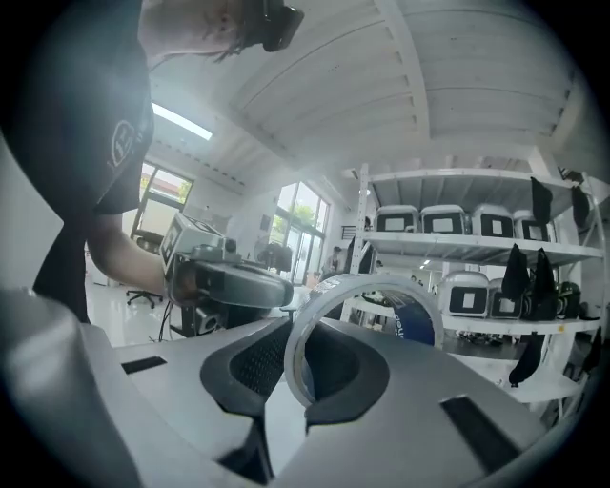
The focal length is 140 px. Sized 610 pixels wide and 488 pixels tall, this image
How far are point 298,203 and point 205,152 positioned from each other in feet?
10.975

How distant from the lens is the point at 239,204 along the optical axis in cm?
327.0

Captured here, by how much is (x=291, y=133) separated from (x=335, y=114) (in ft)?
2.209

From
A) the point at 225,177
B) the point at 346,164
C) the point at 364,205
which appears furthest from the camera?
the point at 225,177

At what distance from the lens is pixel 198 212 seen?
2518 mm

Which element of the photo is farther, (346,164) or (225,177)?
(225,177)

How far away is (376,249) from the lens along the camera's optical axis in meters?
1.199

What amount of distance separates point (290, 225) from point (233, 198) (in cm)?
212.4

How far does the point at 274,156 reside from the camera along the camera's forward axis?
200.9 centimetres

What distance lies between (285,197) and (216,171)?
2.269 m

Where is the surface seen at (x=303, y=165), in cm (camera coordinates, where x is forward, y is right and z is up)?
(217.0, -1.4, 131.0)

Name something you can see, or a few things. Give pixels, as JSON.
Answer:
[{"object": "ring", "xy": [364, 281]}]

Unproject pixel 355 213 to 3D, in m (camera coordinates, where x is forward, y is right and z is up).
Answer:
(6.553, 2.393, 1.518)

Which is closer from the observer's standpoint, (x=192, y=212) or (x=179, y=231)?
(x=179, y=231)

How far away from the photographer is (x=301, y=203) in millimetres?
5139

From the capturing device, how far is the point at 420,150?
1200mm

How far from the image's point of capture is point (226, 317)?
153mm

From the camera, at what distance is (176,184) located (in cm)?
217.4
